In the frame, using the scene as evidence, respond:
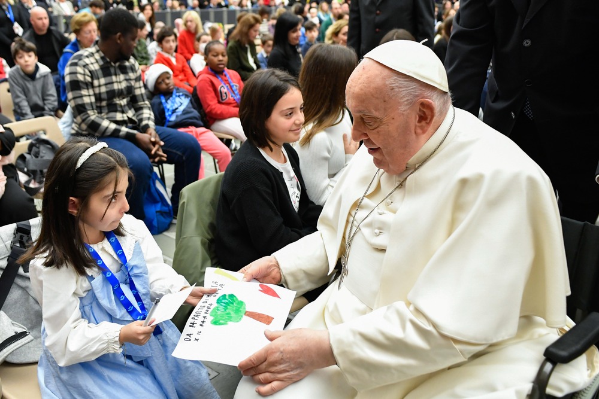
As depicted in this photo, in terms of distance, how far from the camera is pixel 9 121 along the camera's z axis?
144 inches

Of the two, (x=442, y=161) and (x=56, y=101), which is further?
(x=56, y=101)

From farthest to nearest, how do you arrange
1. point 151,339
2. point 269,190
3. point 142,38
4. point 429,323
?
point 142,38 → point 269,190 → point 151,339 → point 429,323

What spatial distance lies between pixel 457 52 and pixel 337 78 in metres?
0.69

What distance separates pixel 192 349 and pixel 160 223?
2.76 m

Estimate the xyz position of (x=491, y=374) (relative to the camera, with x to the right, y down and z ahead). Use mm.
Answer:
(522, 475, 1421)

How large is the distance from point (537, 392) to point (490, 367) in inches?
6.0

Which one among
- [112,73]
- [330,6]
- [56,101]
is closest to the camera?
[112,73]

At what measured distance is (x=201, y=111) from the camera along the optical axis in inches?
216

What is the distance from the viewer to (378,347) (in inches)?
57.9

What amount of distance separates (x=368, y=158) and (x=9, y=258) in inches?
53.7

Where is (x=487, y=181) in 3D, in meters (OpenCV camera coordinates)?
(0.53, -0.05, 1.48)

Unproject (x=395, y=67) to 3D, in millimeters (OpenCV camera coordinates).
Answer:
(275, -379, 1503)

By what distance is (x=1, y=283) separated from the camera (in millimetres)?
1887

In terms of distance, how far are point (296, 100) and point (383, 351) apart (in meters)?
1.38

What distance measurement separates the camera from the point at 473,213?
1460mm

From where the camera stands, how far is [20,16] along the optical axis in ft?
29.6

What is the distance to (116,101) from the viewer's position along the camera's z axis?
410 centimetres

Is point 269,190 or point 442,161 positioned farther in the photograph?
point 269,190

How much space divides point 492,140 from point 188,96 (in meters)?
4.23

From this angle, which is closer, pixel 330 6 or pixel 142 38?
pixel 142 38

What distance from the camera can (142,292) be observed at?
6.05 feet

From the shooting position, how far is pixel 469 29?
2.48 meters
